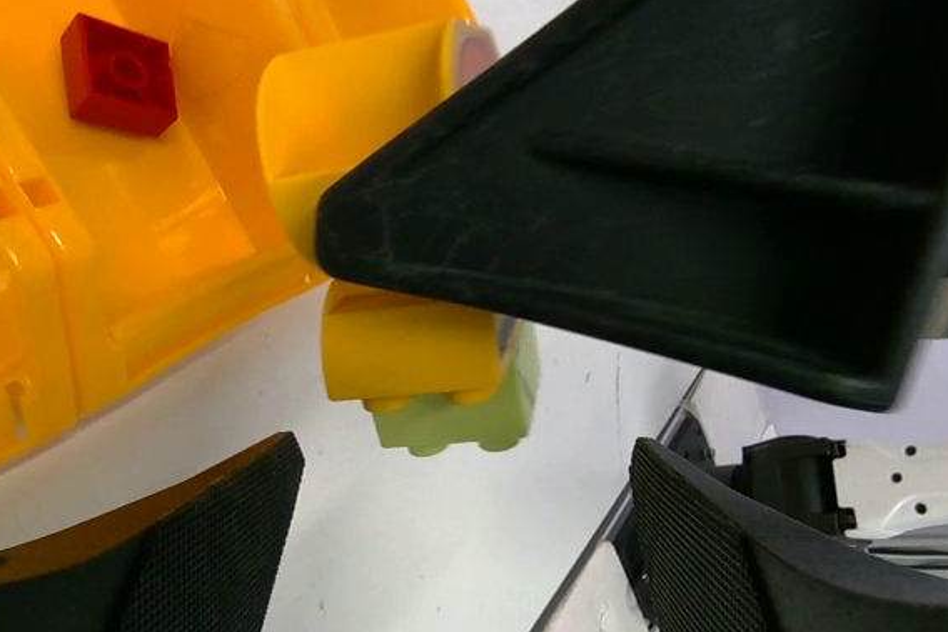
Query: Scanning the photo from right to left, which object comes up first: the lime green lego at (431,424) or the red lego at (119,75)?
A) the red lego
B) the lime green lego
Result: B) the lime green lego
Query: Going left to right through the image, is the lime green lego at (431,424) the first of the red lego at (119,75) and the lime green lego at (431,424) you would count?
A) no
B) yes
Result: A) no
Query: If you moved straight from the lens to each object at the same pace, which trip, to the lime green lego at (431,424) or the red lego at (119,75), would be quicker?
A) the red lego
B) the lime green lego
Result: B) the lime green lego
Query: Starting at the camera, which would the arm touch after the shorter straight move, the lime green lego at (431,424) or the red lego at (119,75)?
A) the lime green lego
B) the red lego
Result: A) the lime green lego
Query: A scanner reads this picture one horizontal line at a time, beginning with the bottom line. Which of the red lego at (119,75) or the lime green lego at (431,424) does it reach first?
A) the lime green lego
B) the red lego
Result: A) the lime green lego
Query: Sweeping your gaze down the frame from its upper edge, which would you notice first, the red lego at (119,75) or the lime green lego at (431,424)?
A) the lime green lego
B) the red lego
Result: B) the red lego
